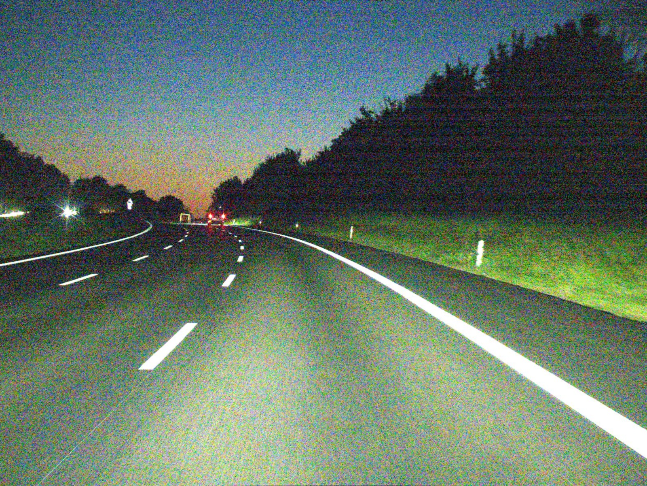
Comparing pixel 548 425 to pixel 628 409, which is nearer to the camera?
pixel 548 425

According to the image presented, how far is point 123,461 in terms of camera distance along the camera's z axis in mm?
8833

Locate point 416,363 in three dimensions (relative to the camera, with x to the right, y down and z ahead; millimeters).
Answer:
(1003, 1287, 14986)

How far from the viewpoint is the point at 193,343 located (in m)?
17.1

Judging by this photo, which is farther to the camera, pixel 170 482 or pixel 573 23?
pixel 573 23

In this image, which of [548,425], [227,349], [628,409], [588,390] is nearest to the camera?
[548,425]

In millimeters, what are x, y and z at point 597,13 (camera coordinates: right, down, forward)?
(12706, -10546, 64286)

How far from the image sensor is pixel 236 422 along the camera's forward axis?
34.5 ft

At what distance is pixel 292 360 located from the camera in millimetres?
15112

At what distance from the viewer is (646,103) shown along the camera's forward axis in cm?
4201

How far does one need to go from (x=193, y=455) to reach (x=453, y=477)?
1.78 m

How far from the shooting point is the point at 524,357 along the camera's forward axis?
15.6m

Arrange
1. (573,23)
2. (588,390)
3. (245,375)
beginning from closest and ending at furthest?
1. (588,390)
2. (245,375)
3. (573,23)

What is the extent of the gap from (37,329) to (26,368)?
4.79 m

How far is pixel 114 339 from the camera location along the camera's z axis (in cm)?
1762

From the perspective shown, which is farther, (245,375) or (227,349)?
(227,349)

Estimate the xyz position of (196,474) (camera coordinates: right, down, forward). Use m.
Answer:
(-0.77, 1.39, 8.42)

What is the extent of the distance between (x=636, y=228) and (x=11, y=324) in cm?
2117

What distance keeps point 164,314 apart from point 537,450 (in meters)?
13.5

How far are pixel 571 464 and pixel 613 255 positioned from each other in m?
22.8

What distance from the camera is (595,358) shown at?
15.5m

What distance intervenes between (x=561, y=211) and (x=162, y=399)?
3565cm

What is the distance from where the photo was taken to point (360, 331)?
19008 mm
